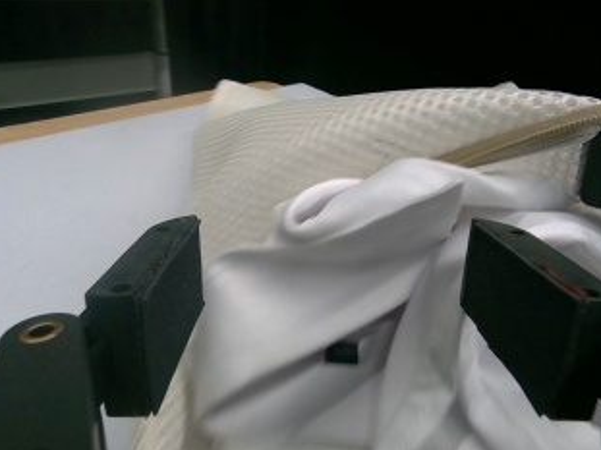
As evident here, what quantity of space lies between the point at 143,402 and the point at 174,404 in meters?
0.12

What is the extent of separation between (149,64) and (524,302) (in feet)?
5.67

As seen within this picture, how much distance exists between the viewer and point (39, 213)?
276 millimetres

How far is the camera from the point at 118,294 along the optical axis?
0.203ft

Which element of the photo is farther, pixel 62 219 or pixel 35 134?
pixel 35 134

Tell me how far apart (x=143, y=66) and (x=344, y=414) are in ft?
5.44

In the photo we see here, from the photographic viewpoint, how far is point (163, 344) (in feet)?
0.23

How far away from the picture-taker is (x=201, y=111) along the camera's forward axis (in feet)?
1.48

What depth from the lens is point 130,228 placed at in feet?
0.90

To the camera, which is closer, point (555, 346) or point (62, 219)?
point (555, 346)

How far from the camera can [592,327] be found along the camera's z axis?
6.5cm

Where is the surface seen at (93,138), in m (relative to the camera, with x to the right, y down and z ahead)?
(-0.186, -0.078, 0.374)

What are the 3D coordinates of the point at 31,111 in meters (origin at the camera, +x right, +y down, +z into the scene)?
(-0.904, -0.384, 1.389)

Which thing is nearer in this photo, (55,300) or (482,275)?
(482,275)

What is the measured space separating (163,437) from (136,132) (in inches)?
12.04

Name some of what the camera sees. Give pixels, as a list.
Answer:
- mesh bag [387, 140]
- white garment [358, 284]

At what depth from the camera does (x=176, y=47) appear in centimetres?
169.5

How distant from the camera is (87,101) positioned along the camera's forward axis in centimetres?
149.2
